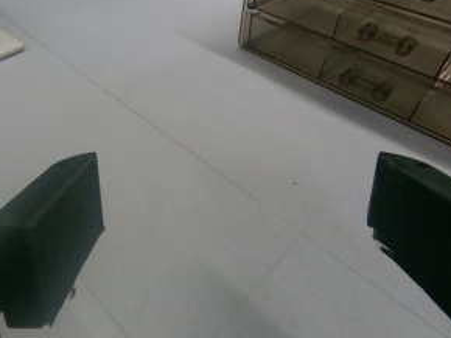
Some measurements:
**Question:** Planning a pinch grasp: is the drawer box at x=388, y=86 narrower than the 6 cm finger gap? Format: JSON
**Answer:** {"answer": true}

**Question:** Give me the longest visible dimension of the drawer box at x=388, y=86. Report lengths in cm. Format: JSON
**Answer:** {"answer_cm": 6.8}

